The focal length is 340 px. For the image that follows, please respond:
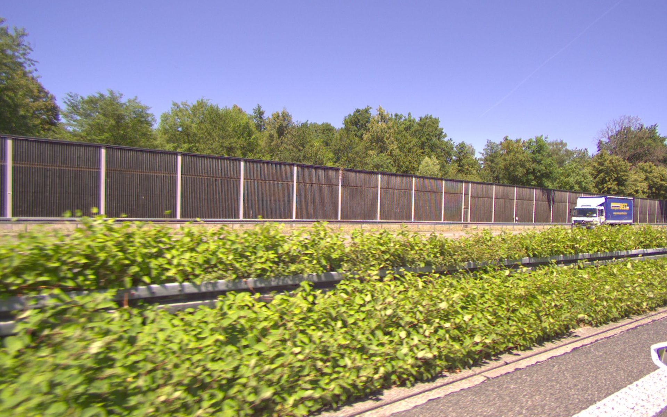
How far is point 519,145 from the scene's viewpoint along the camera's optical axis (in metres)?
43.2

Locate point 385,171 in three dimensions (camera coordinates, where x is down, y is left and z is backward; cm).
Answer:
(-339, -440, -3033)

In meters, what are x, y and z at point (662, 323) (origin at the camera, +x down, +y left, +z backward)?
(1.53, -4.62, -4.85)

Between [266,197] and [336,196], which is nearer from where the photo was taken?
[266,197]

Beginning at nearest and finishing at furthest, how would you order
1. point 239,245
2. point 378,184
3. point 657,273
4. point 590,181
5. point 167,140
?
point 239,245, point 657,273, point 378,184, point 167,140, point 590,181

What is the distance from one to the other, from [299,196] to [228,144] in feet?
52.8

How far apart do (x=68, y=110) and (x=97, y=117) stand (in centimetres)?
307

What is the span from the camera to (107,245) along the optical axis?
2970mm

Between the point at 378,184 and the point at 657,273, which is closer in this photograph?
the point at 657,273

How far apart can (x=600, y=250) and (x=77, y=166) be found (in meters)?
23.7

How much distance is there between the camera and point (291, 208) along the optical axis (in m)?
25.9

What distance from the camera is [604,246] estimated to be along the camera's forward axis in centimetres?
784

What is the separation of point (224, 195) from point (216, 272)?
68.4 ft

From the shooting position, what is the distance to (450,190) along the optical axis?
114 feet

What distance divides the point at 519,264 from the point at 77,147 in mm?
22582

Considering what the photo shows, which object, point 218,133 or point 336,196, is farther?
point 218,133

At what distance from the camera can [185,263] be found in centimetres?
340

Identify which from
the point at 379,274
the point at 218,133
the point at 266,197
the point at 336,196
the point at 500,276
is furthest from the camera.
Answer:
the point at 218,133

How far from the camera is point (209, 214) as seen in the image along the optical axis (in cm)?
2281

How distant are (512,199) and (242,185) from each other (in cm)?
3176

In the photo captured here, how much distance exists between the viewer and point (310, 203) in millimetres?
26640

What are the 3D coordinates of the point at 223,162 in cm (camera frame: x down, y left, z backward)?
(-317, 765, -2317)

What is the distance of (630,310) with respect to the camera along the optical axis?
549 cm
